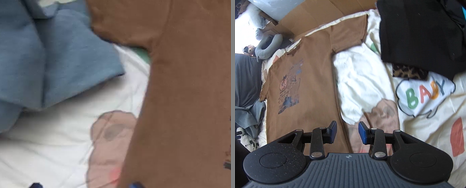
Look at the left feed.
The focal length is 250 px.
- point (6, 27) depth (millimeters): 261
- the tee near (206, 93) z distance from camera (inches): 16
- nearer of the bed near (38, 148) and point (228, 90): bed near (38, 148)
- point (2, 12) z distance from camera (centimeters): 25
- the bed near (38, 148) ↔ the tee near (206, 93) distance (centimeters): 28
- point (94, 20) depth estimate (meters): 0.41
